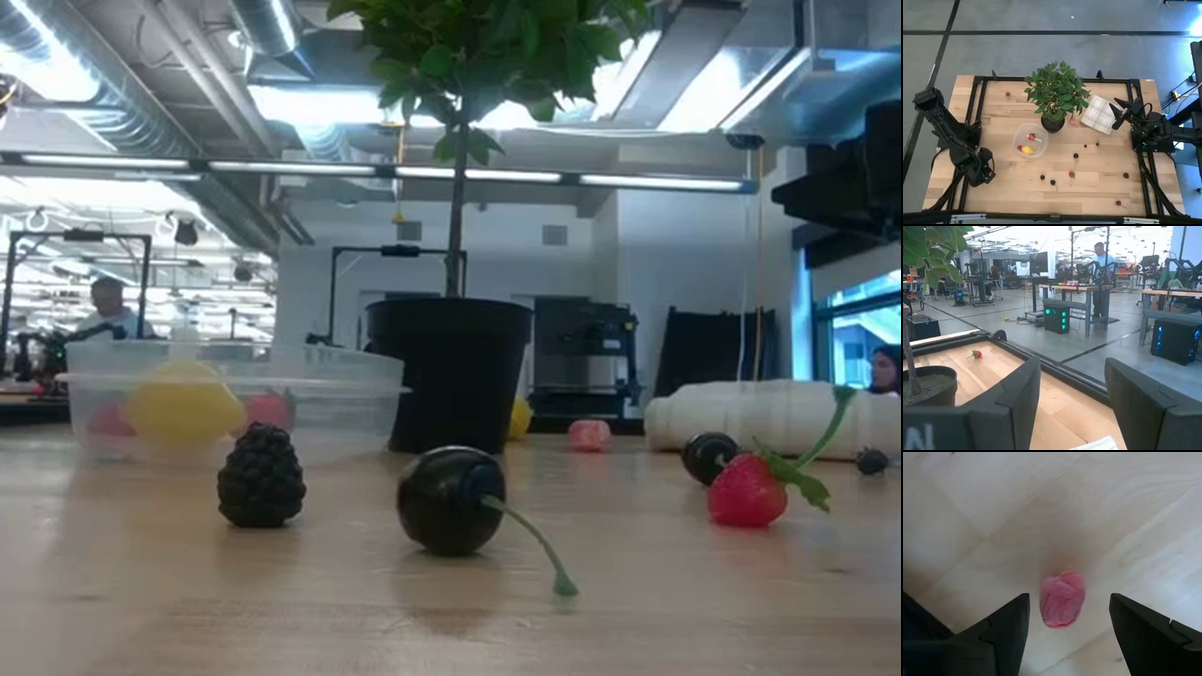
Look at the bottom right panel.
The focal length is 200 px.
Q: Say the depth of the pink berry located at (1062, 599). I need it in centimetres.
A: 9.9cm
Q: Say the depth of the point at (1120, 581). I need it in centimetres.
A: 12.5cm
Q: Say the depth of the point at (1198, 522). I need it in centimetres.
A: 11.7cm
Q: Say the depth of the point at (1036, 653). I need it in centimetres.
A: 13.9cm
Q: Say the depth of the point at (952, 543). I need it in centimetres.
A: 10.8cm
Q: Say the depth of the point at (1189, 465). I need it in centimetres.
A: 10.6cm
